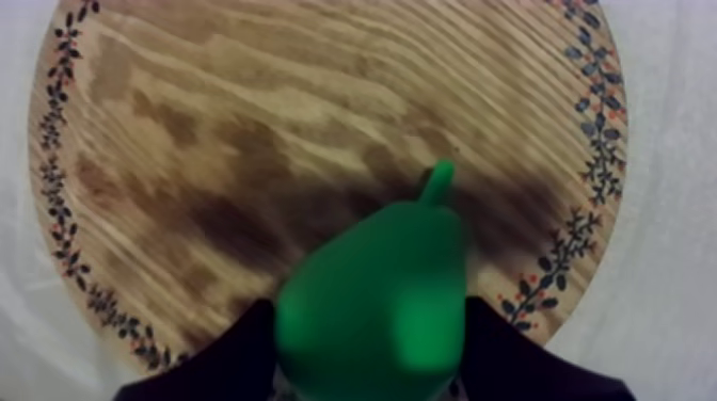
the spot at pixel <240, 246> depth (from camera) (mm) = 198
the spot at pixel <237, 268> distance from lens (mm) = 200
Distance (the spot at pixel <226, 50>, the spot at pixel <213, 326>) (mm) = 143
the spot at pixel <179, 303> observed depth (mm) = 205
depth of the spot at pixel <101, 93> (mm) = 193
distance camera to the spot at pixel <226, 50> (mm) = 185
the spot at pixel <237, 268> / the spot at pixel <101, 93> distance (mm) = 126
the spot at pixel <213, 326> camera depth (mm) = 205
